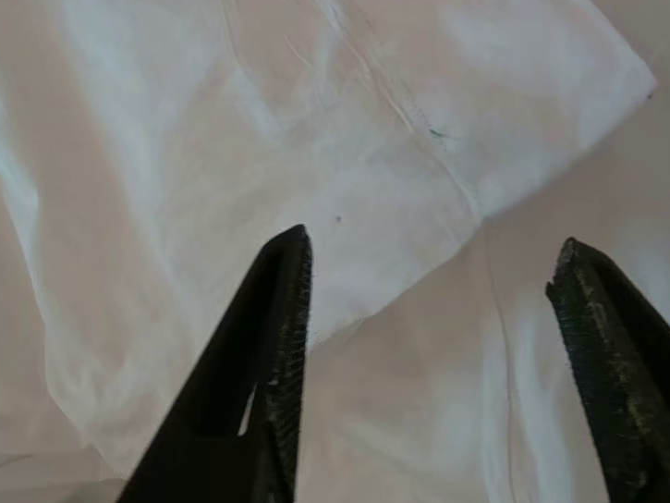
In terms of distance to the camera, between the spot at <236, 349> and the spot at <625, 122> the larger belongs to the spot at <625, 122>.
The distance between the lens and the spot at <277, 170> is 0.218 m.
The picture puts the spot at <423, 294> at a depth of 0.191 m.
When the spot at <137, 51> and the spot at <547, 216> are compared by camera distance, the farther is the spot at <137, 51>.
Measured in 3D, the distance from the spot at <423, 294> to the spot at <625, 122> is 0.078 m.
